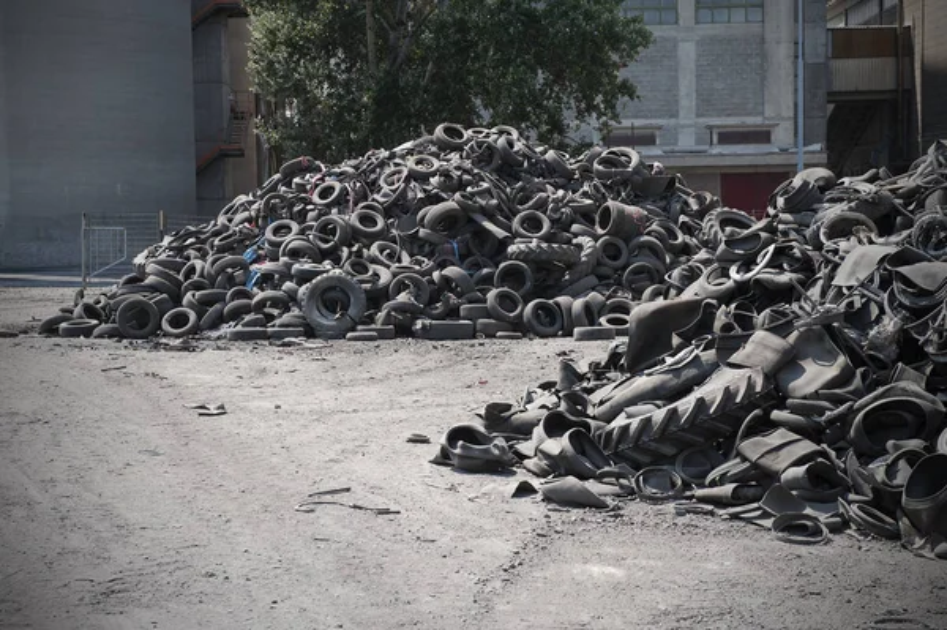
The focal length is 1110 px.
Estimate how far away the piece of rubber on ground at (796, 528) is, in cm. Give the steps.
Endpoints: (771, 529), (827, 529)
True span ~ 34.3 cm
Span in the image = 827 - 771 = 56 px
Distance = focal length * true span / span in the image = 1110 * 34.3 / 56 = 679.9 cm
